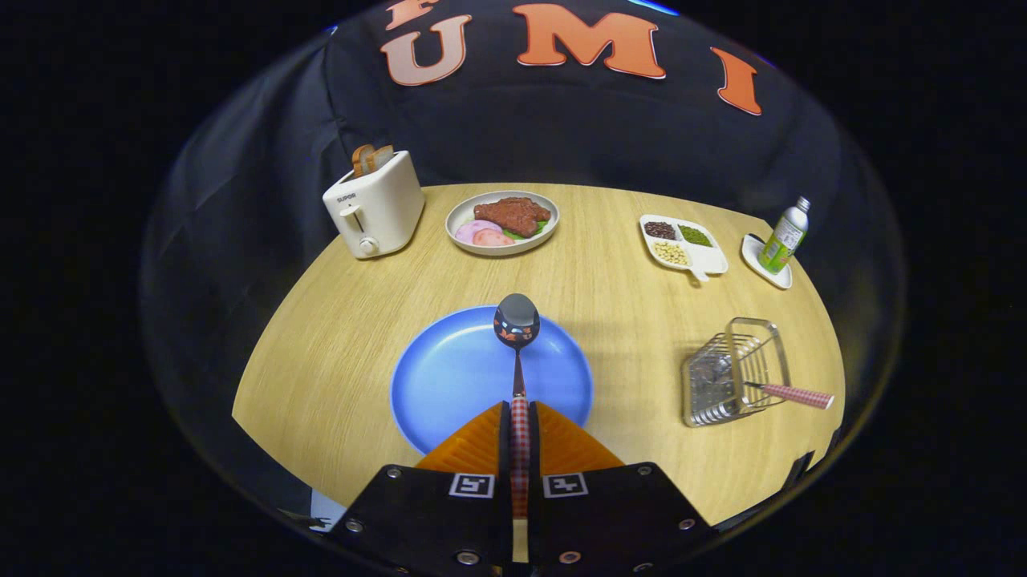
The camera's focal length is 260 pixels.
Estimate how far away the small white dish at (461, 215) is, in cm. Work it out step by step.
True span ≈ 20.1 cm
Opposite edges: (446, 227), (558, 218)
Apparent span = √((558 - 446)² + (227 - 218)²) = 112 px
Distance from the camera = focal length × true span / apparent span = 260 × 20.1 / 112 = 46.7 cm
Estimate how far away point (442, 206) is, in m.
0.538
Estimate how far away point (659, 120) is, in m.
0.421
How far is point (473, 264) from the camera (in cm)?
39.4
